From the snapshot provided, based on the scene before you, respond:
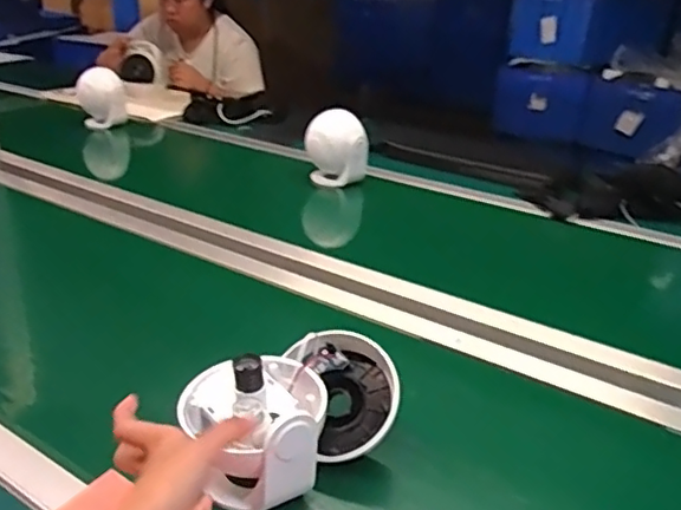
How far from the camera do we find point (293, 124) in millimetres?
1787

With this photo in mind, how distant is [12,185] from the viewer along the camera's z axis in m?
1.21

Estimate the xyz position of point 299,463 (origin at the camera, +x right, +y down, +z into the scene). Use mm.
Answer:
(-33, 158, 499)

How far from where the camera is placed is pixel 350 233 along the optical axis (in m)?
1.35

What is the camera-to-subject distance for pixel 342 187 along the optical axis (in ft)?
4.25

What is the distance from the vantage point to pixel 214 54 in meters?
2.10

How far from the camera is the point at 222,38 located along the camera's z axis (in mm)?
2096

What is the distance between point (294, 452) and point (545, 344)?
1.268 ft

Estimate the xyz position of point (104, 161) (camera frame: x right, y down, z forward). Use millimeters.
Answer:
(-586, -227, 1623)

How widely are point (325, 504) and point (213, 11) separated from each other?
182.1 centimetres

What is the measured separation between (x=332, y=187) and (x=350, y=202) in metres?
0.05

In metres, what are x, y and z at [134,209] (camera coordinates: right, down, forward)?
(-0.345, -0.073, 1.090)

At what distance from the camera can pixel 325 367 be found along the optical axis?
61.1cm

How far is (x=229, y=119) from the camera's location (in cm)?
166.6

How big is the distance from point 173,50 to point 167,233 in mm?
1248

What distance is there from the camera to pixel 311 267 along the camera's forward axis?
92.8 centimetres
